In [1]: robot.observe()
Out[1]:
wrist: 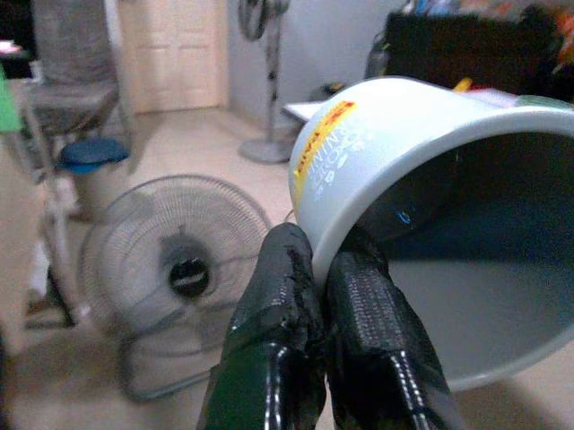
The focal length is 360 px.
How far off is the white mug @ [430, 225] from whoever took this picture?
Around 0.136m
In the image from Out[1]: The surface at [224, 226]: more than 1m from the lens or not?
No
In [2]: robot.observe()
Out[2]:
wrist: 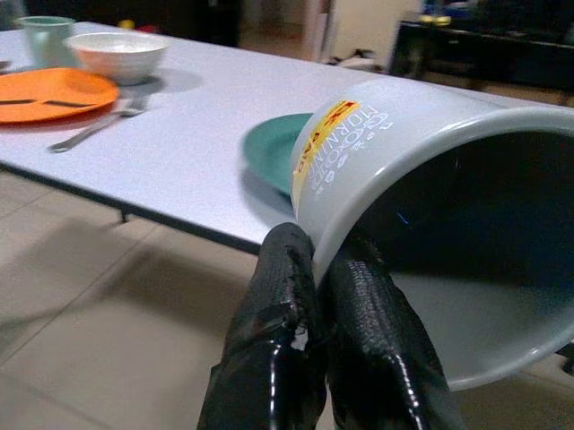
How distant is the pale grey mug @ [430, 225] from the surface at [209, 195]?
Around 0.246m
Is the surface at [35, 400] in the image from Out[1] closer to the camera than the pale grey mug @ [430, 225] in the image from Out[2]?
No
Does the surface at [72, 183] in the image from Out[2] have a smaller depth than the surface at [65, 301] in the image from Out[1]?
Yes
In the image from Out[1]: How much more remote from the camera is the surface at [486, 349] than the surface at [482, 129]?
Around 0.025m
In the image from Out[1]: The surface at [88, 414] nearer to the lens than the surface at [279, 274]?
No
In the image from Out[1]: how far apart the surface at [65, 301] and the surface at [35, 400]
Around 0.228m
